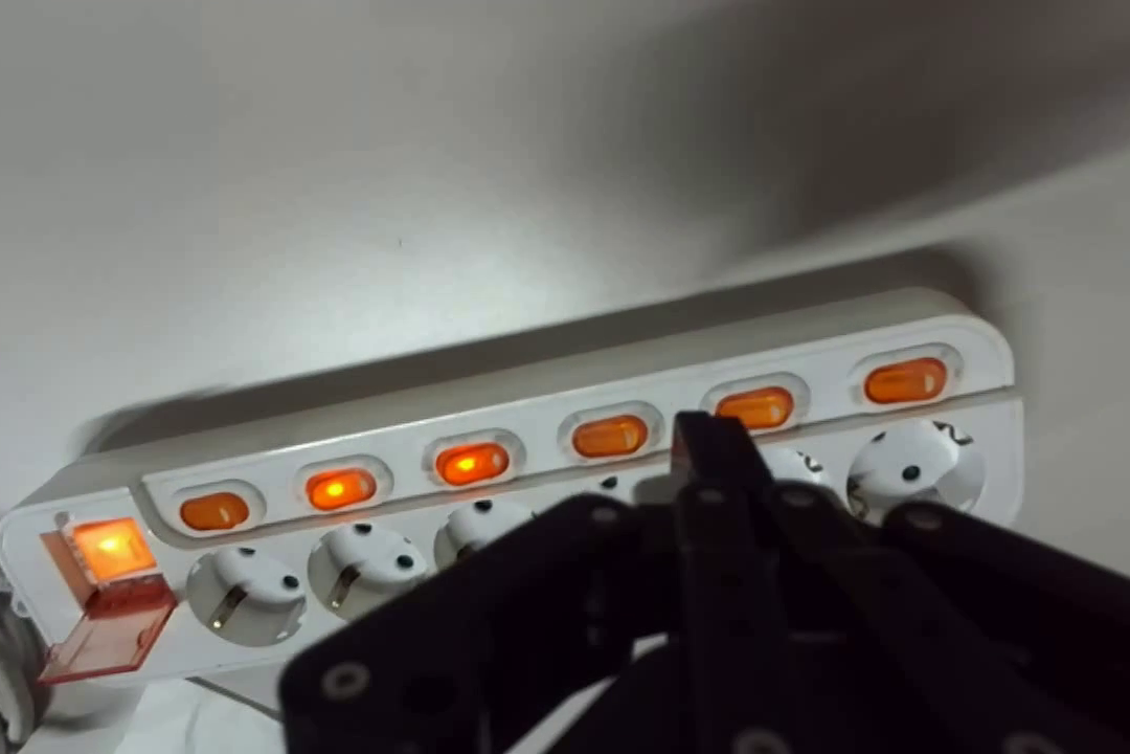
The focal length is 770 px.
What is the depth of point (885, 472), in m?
0.240
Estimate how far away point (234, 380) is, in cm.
26.2
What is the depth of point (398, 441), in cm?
22.9
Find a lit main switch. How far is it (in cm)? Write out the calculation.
Location: (112, 550)
Opposite edges: (82, 556), (144, 538)
Apparent span = sqrt((144 - 82)^2 + (556 - 538)^2) = 65 px
Actual span ≈ 2.2 cm
Depth = focal length * actual span / apparent span = 770 * 2.2 / 65 = 26.1 cm
